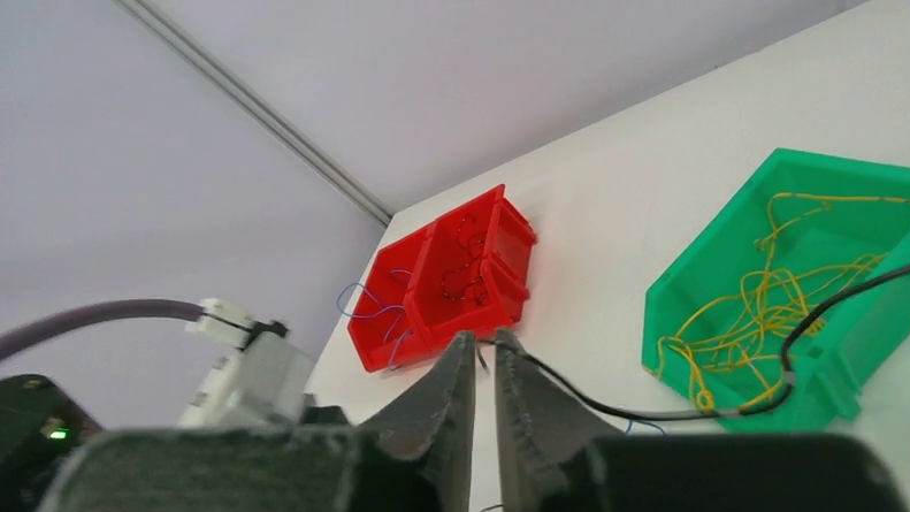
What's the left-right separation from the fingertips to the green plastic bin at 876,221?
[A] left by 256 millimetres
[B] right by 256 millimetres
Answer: [B]
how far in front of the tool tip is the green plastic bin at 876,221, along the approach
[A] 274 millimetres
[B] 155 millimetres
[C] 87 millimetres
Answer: [B]
